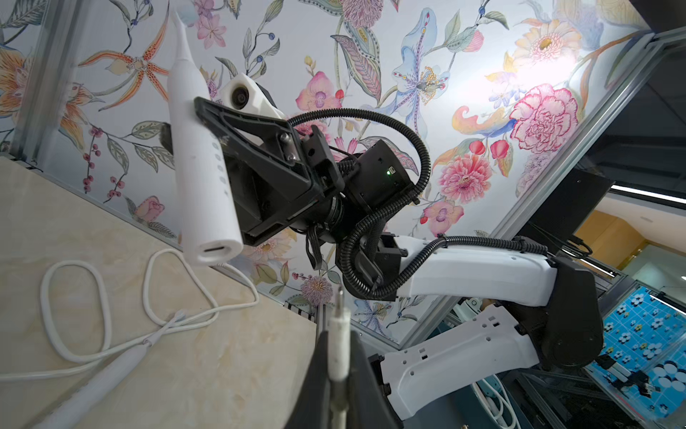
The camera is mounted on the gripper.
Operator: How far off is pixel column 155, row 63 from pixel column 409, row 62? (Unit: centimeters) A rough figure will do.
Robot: 53 cm
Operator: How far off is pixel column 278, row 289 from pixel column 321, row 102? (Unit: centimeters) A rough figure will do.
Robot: 46 cm
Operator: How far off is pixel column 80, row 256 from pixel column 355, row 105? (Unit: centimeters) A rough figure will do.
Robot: 56 cm
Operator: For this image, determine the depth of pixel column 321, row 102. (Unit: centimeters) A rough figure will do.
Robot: 53 cm
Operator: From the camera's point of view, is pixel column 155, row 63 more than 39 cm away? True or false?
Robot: True
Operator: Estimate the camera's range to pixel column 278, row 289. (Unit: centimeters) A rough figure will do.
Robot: 66 cm
